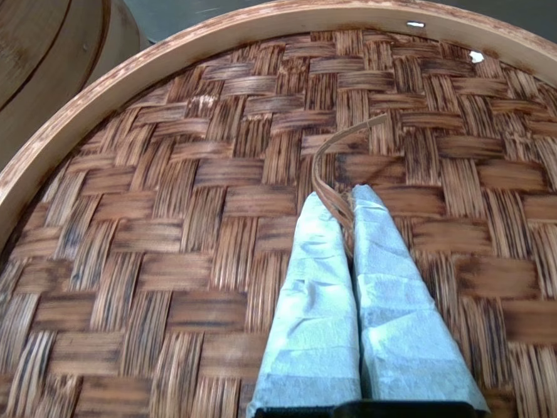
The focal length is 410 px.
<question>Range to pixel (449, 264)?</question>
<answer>13.7 cm</answer>
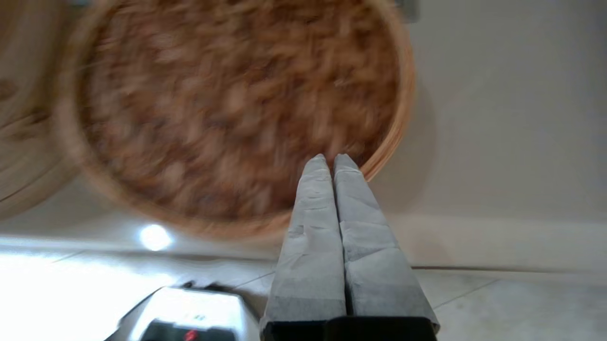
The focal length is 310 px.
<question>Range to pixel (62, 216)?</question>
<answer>32.1 cm</answer>
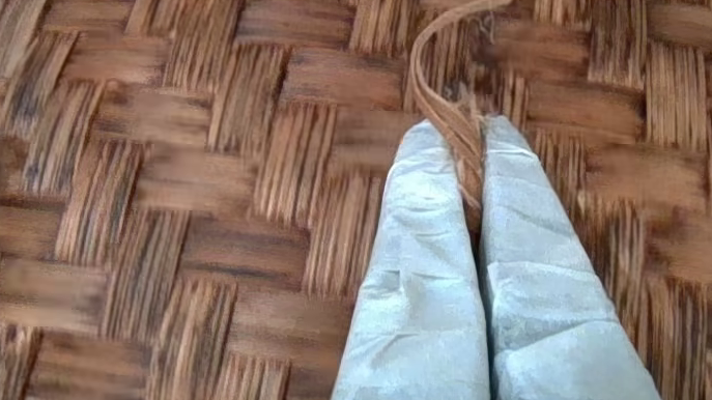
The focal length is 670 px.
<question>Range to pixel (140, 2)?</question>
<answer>16.9 cm</answer>
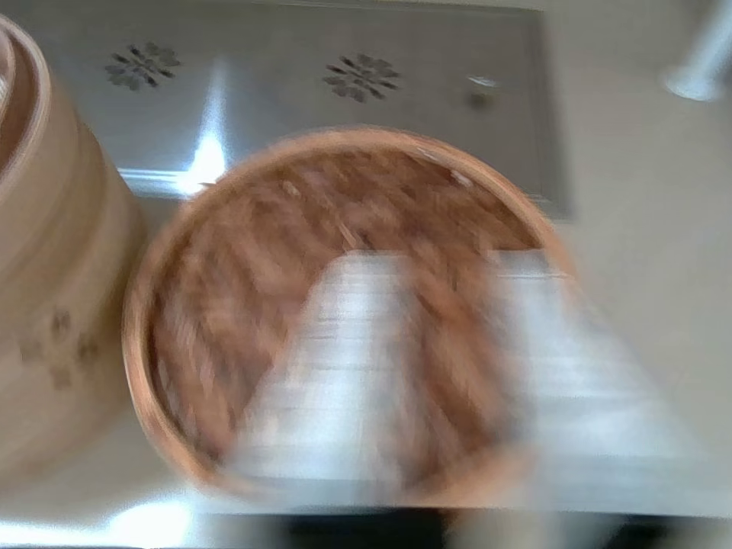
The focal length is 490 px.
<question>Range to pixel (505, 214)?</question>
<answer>34.4 cm</answer>
